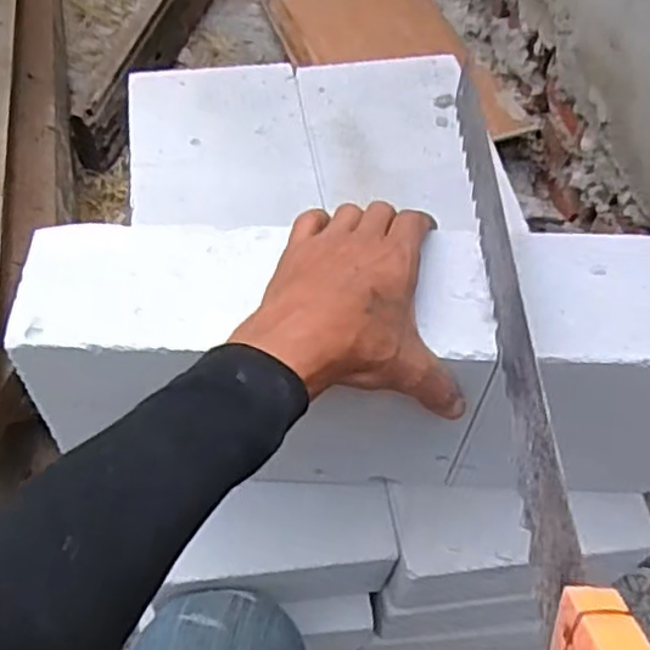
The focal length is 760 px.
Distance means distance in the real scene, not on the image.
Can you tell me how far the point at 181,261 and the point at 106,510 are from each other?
20.7 cm

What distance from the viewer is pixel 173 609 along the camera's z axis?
0.546m

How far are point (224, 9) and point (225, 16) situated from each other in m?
0.021

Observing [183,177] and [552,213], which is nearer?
[183,177]

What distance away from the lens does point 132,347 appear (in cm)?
44.0

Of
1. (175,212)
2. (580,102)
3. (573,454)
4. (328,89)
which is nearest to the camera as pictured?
(573,454)

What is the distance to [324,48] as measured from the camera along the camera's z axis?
45.61 inches

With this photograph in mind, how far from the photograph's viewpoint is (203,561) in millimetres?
568

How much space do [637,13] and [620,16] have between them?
0.127ft

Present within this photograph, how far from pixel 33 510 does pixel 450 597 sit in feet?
1.416

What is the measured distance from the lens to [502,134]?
3.513 feet

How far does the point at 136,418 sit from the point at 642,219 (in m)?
0.785

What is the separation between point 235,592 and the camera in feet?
1.838

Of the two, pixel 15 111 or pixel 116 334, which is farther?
pixel 15 111

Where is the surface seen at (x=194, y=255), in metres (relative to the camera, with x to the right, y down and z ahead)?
(-0.084, -0.045, 0.475)

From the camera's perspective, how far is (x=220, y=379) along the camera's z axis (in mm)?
361

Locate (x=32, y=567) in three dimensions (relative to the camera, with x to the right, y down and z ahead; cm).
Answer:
(-10.9, 9.0, 27.7)

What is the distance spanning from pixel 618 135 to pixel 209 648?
75.2 centimetres

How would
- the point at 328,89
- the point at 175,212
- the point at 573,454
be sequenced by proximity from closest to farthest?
the point at 573,454 < the point at 175,212 < the point at 328,89

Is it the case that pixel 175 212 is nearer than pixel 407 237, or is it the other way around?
pixel 407 237

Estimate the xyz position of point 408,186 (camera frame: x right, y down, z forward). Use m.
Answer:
(0.082, -0.138, 0.758)

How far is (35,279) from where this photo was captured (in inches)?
18.16

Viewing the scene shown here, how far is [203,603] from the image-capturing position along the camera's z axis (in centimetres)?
54.9
